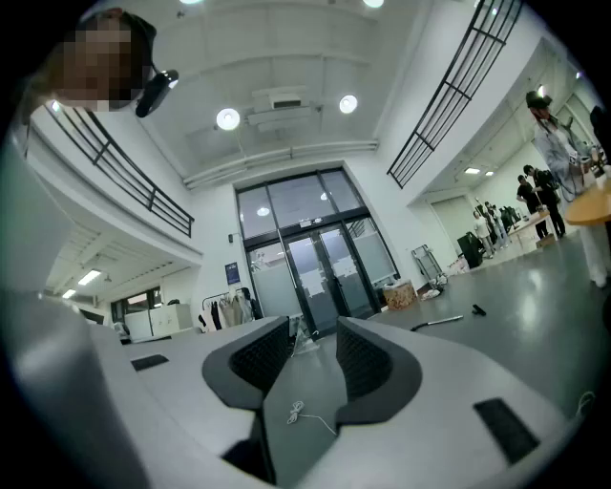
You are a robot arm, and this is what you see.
Could you estimate how far the spot at (426, 260) is from the camera (cm)? Just the number. 326
The spot at (280, 174) or the spot at (309, 331): which one is farther away from the camera? spot at (280, 174)
quick q: the spot at (442, 270) farther from cam than the spot at (352, 116)? Answer yes or no. no
Distance of the spot at (258, 179) from the lens (cm)? Just the number. 403
How far does the spot at (338, 160) lie from the point of view of this shot (cm)? Just the number. 431
